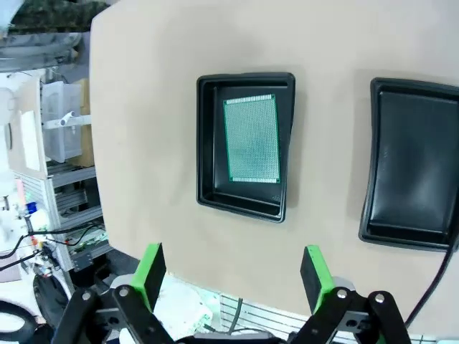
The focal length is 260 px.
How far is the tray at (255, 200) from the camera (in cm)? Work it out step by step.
Physical size: about 18.9 cm
Edges: (245, 74), (245, 215)
Size in the image = 215 - 74 = 141 px
Distance from the camera = focal length * physical size / size in the image = 260 * 18.9 / 141 = 34.9 cm
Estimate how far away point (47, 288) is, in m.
1.23
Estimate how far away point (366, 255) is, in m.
0.30
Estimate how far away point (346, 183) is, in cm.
30.2
